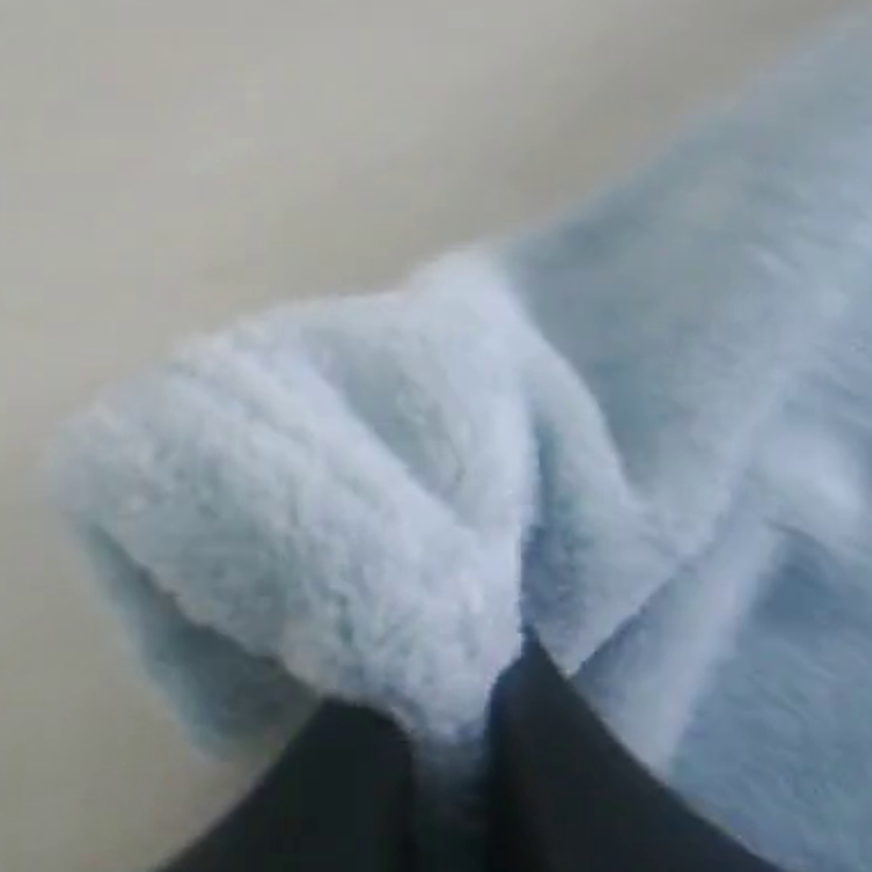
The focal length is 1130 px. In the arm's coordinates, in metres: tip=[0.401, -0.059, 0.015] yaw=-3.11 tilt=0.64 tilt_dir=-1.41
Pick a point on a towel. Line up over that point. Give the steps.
Towel: at (336, 531)
Where the gripper would land: (478, 757)
Error right in the image ≈ -0.010 m
Error up in the image ≈ 0.021 m
Image right, in the arm's axes = (cos(yaw), sin(yaw)) = (cos(-3.11), sin(-3.11)) = (-1.000, -0.032)
Image up, in the arm's axes = (-sin(yaw), cos(yaw)) = (0.032, -1.000)
Move = error right × image right + error up × image up = -0.010 × (-1.000, -0.032) + 0.021 × (0.032, -1.000) = (0.011, -0.021) m
Target = tip + move = (0.401, -0.059) + (0.011, -0.021) = (0.412, -0.080) m
Distance to move = √(0.011² + (-0.021)²) = 0.024 m
Lined up before moving (within 0.02 m)? 0.024 ≥ 0.02, so no
